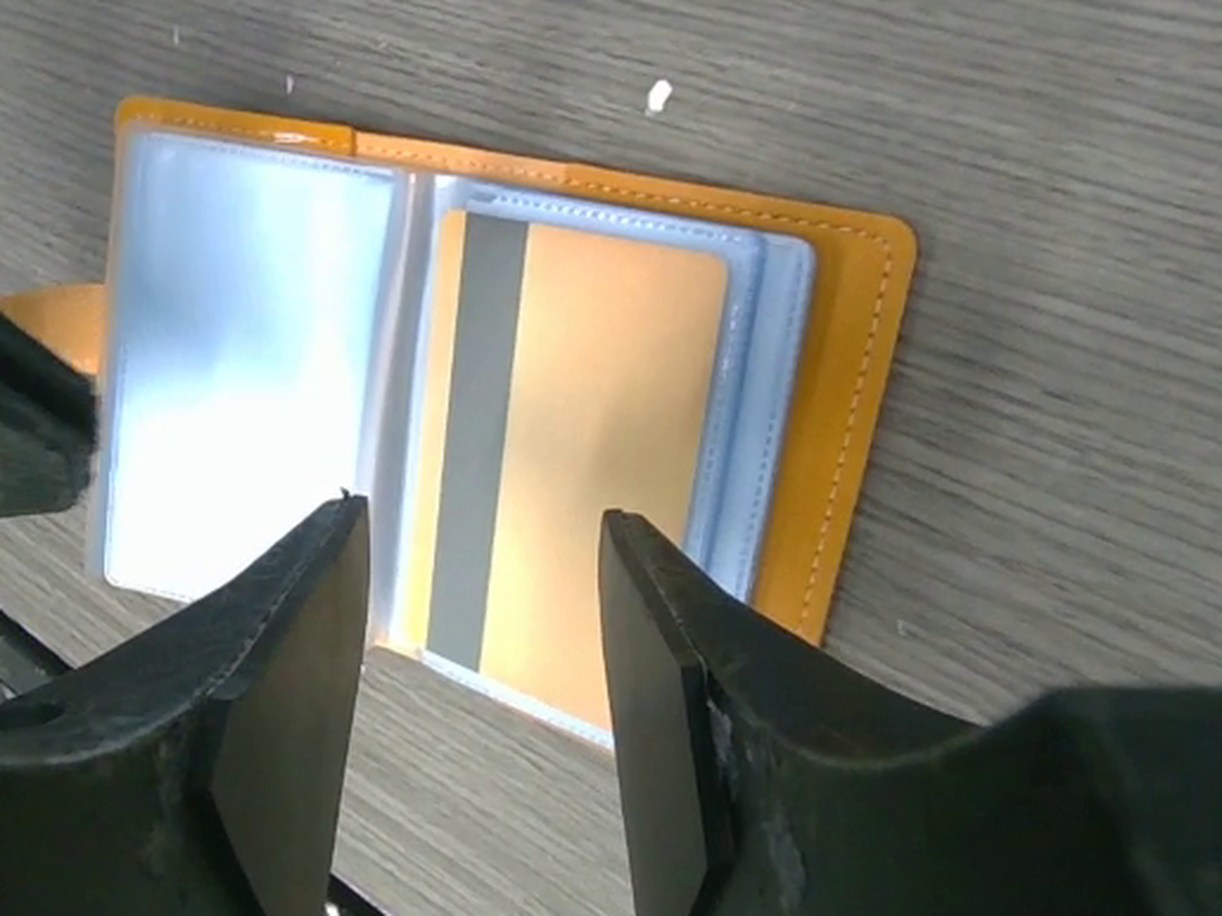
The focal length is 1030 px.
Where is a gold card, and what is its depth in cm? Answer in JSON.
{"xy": [575, 314], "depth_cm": 17.0}
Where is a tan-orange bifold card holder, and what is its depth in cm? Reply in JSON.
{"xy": [506, 340], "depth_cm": 17.8}
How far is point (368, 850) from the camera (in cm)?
23.7
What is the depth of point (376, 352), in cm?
18.7
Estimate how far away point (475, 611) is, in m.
0.19
